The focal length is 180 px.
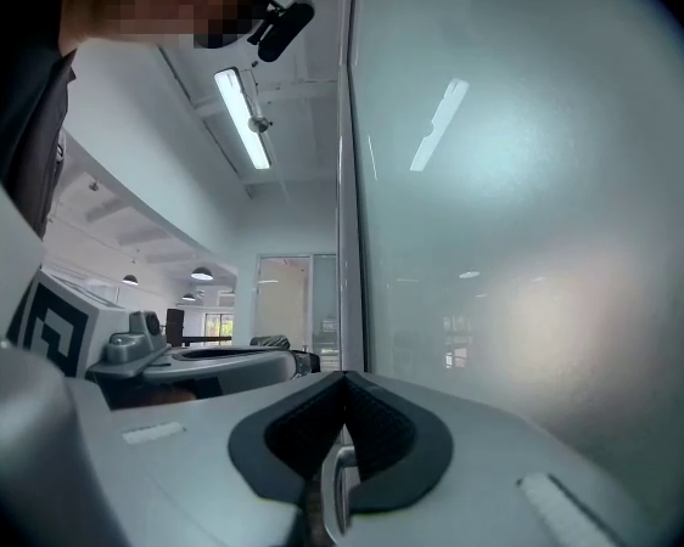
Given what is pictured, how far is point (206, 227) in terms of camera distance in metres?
2.51

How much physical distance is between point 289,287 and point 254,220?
1.53 m

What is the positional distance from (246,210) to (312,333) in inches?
108.58

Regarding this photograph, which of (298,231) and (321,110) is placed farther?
(298,231)

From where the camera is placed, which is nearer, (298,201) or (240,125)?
(240,125)

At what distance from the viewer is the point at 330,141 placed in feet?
8.19

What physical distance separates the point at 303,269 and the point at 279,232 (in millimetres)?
854

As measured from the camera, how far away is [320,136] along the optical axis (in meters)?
2.41

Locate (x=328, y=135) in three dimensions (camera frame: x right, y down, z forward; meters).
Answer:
(-0.226, -2.047, 2.382)

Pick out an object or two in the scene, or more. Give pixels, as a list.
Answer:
- metal handle bar (332,486)

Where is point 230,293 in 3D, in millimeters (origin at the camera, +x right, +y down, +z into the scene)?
(-2310, 404, 3516)

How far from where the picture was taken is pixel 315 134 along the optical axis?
2.37m

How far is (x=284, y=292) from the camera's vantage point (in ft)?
10.48

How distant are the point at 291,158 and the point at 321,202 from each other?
98.9 cm

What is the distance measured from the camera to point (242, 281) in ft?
10.38

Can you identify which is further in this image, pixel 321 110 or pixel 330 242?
pixel 330 242

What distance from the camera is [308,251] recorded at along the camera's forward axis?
3283 mm

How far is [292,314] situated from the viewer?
10.251 ft
